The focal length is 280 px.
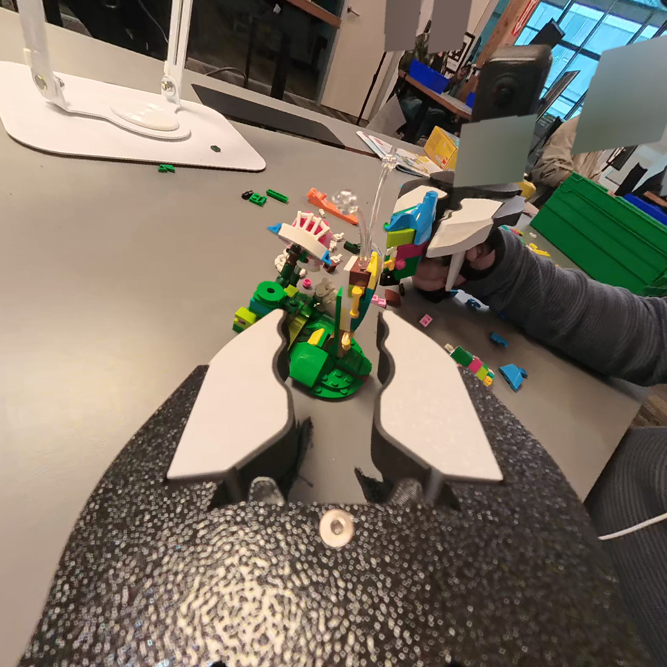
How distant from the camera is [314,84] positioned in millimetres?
3527

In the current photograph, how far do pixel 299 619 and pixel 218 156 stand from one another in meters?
0.391

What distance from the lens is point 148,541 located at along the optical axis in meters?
0.051

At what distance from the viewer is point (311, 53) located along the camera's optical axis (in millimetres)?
3276

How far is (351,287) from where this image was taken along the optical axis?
14.3cm

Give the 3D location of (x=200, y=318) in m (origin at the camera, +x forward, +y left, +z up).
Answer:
(0.183, 0.087, 0.010)

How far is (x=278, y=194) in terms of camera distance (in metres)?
0.316

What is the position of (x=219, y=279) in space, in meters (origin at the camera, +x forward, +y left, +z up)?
(0.211, 0.086, 0.041)

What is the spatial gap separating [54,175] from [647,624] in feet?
1.697

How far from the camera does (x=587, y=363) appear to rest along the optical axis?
335 millimetres

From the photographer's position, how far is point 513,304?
1.047ft

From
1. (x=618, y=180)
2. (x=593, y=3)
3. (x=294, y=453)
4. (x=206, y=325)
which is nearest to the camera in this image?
(x=294, y=453)

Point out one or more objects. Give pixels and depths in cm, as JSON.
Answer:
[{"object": "pink flower", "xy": [310, 234], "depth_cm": 17.1}, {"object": "green bin", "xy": [606, 231], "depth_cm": 59.0}]

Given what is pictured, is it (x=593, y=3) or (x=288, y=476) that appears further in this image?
(x=593, y=3)

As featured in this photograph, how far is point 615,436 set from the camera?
27.7cm

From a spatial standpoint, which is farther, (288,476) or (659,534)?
(659,534)

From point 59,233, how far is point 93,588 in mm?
223

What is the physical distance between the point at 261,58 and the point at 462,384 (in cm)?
449.0
